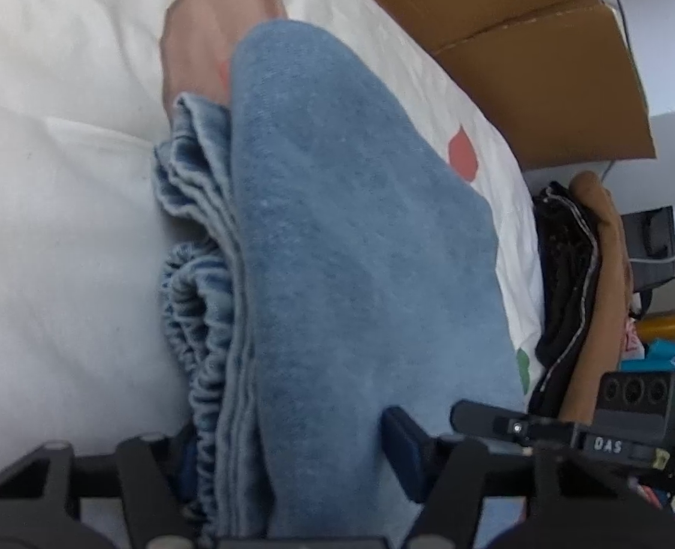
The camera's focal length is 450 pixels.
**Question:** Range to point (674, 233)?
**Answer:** approximately 83.0 cm

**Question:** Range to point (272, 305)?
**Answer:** approximately 10.7 cm

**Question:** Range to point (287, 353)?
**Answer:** approximately 10.6 cm

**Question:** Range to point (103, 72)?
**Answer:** approximately 13.9 cm

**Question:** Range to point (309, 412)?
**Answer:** approximately 10.6 cm

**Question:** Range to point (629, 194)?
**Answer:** approximately 56.6 cm

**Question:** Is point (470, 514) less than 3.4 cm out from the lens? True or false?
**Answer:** false

